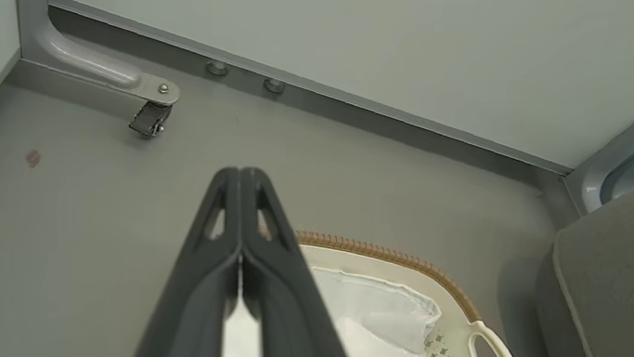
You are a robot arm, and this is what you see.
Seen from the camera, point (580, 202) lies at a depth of 34.7 inches.
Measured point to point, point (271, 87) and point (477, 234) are 16.2 inches apart.
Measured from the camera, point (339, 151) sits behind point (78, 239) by 11.2 inches.
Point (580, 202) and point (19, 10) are 36.6 inches apart.
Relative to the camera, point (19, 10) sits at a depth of 18.0 inches.
